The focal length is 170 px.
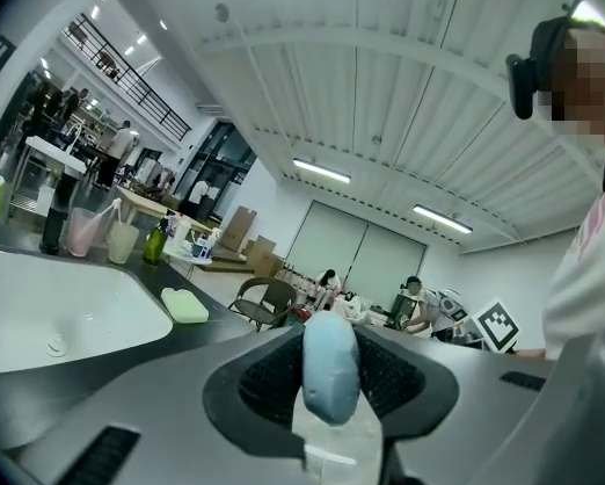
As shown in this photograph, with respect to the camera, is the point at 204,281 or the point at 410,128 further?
the point at 204,281

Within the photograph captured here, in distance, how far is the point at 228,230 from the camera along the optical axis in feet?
16.105

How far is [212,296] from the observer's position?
224.8 cm

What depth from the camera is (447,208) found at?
2.398m

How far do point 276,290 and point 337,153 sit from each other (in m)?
2.482

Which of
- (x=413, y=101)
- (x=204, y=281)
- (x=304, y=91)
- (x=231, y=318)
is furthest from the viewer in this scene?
(x=204, y=281)

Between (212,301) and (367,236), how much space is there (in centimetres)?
428.1

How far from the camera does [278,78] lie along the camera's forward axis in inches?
71.07

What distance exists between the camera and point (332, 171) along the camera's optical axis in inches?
117.30

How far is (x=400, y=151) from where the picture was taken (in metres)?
2.059

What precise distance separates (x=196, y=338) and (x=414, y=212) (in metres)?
4.304

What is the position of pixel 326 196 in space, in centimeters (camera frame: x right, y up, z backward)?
(63.2, 125.0, -460.5)

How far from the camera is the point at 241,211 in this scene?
4.923 m

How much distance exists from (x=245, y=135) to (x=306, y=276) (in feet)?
11.620

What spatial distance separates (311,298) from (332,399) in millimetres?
4167

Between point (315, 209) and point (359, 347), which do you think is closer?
point (359, 347)

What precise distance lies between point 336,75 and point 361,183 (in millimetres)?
2357

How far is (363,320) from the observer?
138.77 inches

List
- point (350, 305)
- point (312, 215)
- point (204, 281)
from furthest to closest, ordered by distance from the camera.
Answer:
1. point (312, 215)
2. point (350, 305)
3. point (204, 281)

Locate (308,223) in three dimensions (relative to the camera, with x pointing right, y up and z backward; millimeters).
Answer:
(165, 511, -4626)

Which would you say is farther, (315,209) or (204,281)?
(315,209)

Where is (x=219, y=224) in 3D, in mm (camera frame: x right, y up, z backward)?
(-2463, 519, -5009)

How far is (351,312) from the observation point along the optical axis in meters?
3.545
